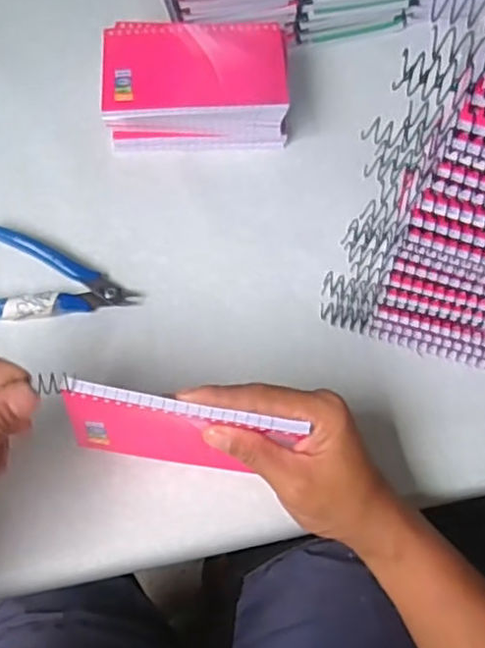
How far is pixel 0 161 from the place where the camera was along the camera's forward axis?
47.8 cm

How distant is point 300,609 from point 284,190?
12.69 inches

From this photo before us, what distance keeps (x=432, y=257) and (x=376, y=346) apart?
3.35 inches

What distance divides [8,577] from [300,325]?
243 mm

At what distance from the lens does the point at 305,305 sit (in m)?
0.45

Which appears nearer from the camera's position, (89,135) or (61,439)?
(61,439)

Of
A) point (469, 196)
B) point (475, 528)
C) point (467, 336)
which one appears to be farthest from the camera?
point (475, 528)

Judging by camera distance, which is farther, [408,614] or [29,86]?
[29,86]

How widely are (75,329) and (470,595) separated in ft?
0.92

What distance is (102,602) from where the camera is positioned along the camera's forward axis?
0.52 m

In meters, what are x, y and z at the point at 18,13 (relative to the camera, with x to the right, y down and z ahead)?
(-0.192, -0.263, 0.542)

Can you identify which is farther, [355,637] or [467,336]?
[355,637]

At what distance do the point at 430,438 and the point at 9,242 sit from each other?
0.31 m

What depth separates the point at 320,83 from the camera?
20.79 inches

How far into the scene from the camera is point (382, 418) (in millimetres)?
418

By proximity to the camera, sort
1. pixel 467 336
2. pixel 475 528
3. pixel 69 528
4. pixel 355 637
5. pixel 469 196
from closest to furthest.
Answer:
pixel 469 196 < pixel 69 528 < pixel 467 336 < pixel 355 637 < pixel 475 528

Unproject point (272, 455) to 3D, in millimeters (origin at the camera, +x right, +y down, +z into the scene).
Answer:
(15, 69, 340)

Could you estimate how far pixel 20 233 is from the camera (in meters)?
0.45

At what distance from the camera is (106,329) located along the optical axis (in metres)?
0.43

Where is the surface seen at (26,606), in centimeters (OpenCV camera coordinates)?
(-17.9, 23.4, 51.0)

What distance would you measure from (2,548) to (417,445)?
0.26 m

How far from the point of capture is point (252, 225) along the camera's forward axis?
18.60 inches

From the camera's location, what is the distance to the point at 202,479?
1.278 ft
